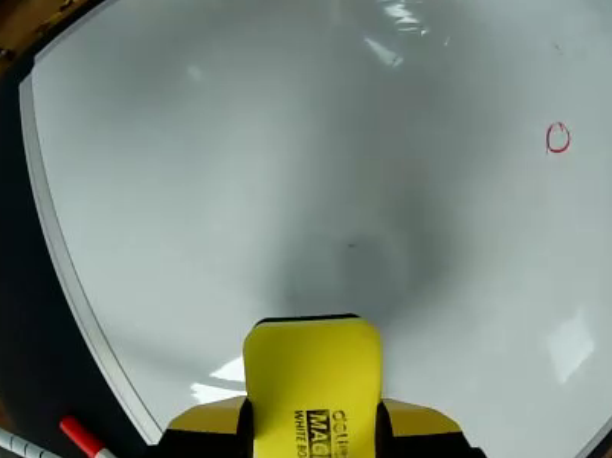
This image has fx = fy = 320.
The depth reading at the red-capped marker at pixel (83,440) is 154 mm.
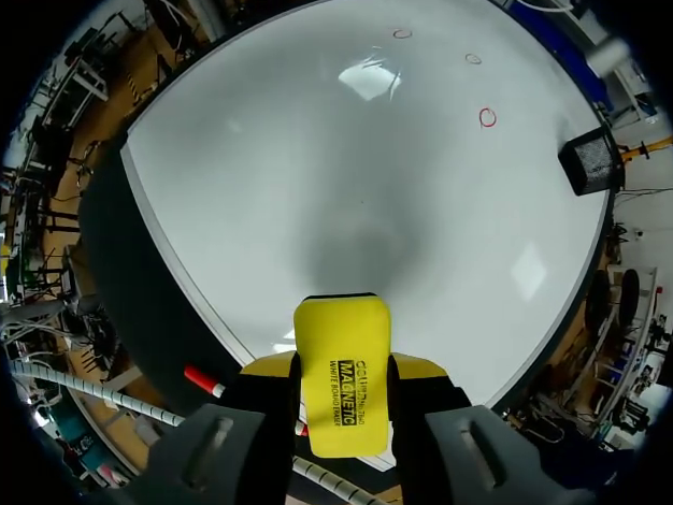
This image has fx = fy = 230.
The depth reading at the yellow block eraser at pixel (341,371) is 93 mm.
